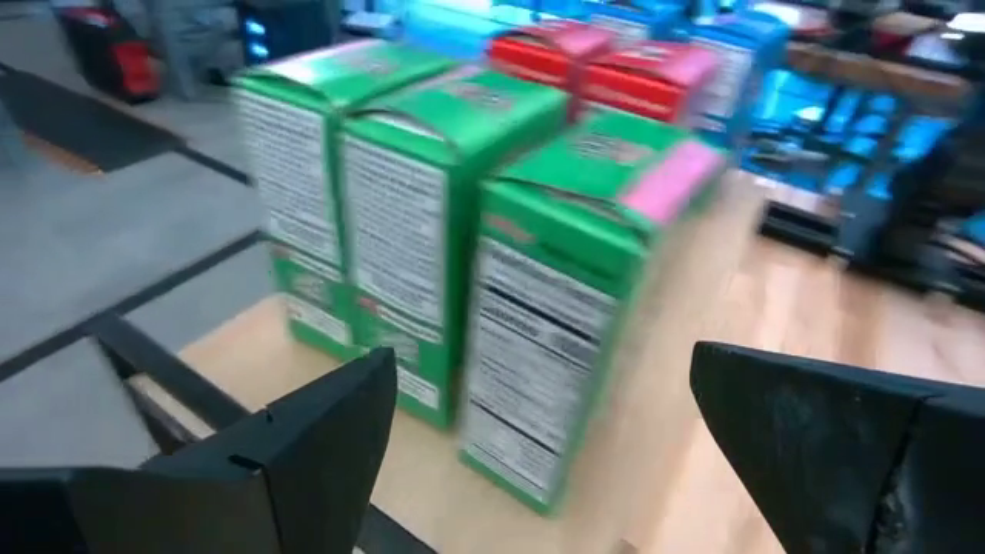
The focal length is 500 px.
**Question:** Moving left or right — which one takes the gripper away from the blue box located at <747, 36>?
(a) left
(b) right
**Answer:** (a)

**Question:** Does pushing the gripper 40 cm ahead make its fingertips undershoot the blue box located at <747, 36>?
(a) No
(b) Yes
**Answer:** (a)

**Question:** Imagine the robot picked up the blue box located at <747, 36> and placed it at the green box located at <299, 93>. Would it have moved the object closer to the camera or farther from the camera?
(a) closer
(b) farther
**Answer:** (a)

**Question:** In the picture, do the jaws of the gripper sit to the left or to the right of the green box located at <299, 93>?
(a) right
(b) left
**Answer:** (a)

